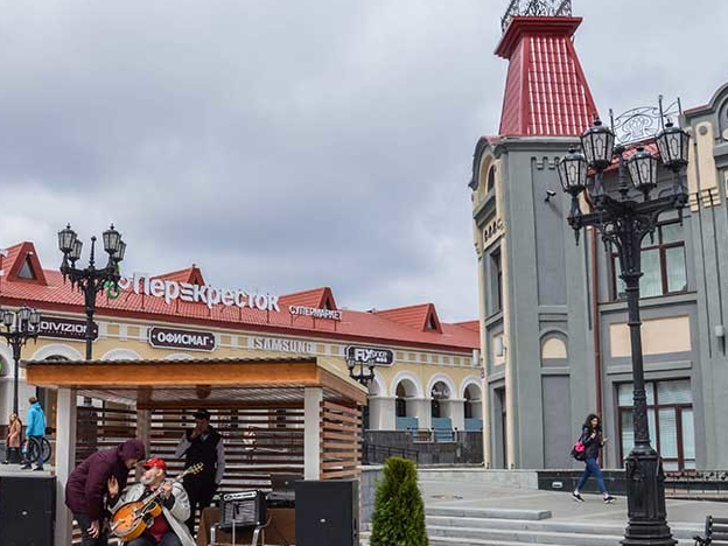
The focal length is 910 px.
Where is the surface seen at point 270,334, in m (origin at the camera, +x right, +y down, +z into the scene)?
(-4.56, 2.98, 43.75)

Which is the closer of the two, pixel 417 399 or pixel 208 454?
pixel 208 454

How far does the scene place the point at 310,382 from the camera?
867cm

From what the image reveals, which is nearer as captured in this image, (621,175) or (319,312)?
(621,175)

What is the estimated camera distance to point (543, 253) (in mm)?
24727

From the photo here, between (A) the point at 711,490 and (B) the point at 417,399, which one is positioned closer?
(A) the point at 711,490

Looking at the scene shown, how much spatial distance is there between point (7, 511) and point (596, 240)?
1847 cm

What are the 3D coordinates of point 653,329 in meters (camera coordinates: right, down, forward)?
(7.12, 1.41, 22.99)

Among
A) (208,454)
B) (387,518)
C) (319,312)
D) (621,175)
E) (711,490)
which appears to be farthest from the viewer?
(319,312)

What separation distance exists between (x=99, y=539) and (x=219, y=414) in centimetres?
323

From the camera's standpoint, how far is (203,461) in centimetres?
986

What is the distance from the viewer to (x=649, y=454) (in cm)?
1125

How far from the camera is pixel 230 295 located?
4342cm

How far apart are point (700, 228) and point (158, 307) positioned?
25.2 meters

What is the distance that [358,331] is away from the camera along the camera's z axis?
48.0 meters

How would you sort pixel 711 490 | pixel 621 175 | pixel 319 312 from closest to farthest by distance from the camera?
pixel 621 175, pixel 711 490, pixel 319 312

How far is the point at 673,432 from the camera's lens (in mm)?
22447

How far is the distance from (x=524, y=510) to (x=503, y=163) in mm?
11976

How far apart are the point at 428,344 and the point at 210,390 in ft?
133

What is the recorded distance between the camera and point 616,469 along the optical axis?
845 inches

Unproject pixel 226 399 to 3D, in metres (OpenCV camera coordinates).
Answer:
(-1.76, 1.63, 11.52)

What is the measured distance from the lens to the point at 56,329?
36.5 m

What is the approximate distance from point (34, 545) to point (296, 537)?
2.63 m
